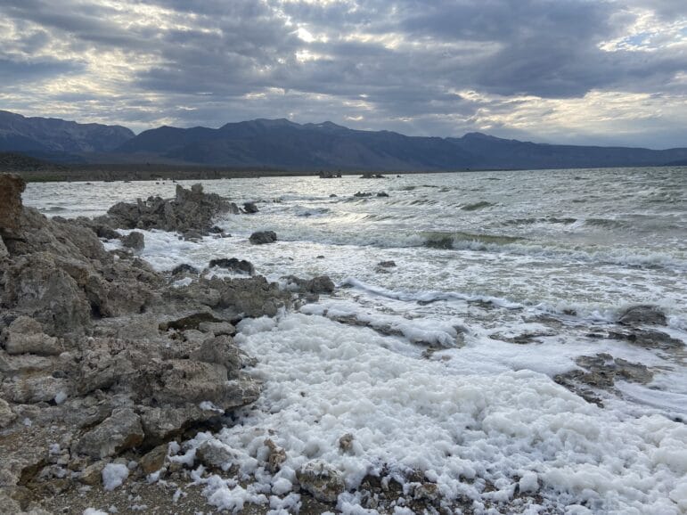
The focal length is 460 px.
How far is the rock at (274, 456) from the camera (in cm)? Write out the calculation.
Edge pixels: (269, 438), (272, 473)
True size ≈ 34.4 cm
Size in the image = √((272 − 269)² + (473 − 438)²) = 35 px
Distance from the camera = focal length × true size ÷ size in the image = 460 × 34.4 ÷ 35 = 452.1 cm
